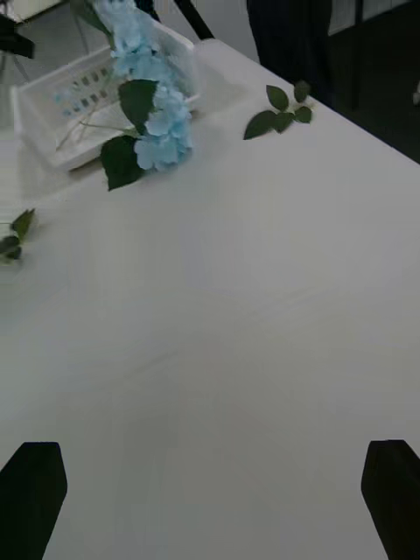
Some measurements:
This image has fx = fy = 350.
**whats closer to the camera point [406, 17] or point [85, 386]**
point [85, 386]

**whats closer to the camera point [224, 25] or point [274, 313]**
point [274, 313]

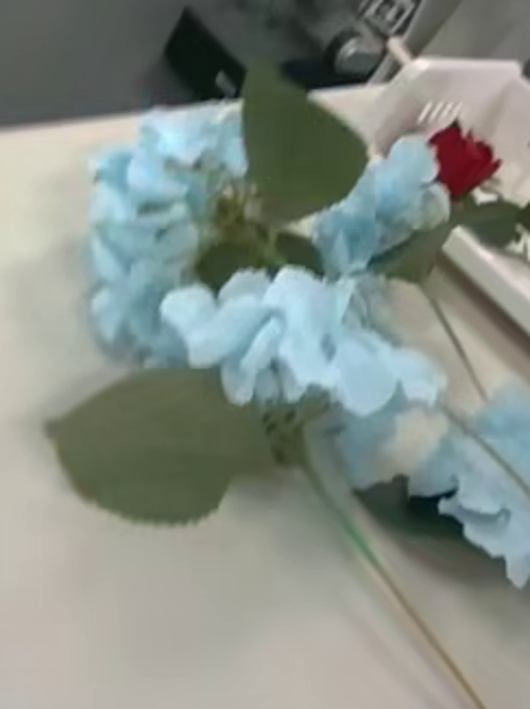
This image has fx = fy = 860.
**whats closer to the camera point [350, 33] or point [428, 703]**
point [428, 703]

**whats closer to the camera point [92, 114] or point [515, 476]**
point [515, 476]

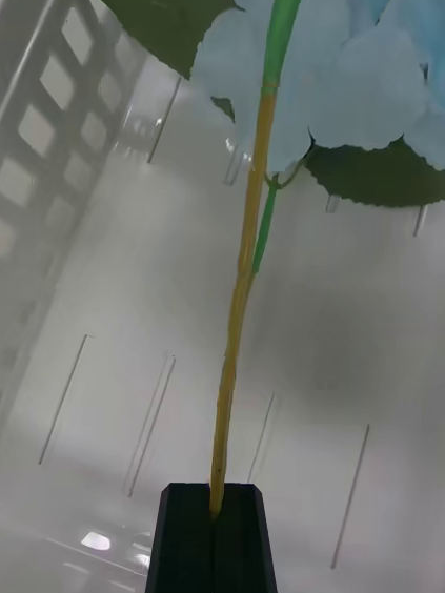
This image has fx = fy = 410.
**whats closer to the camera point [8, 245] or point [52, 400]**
point [8, 245]

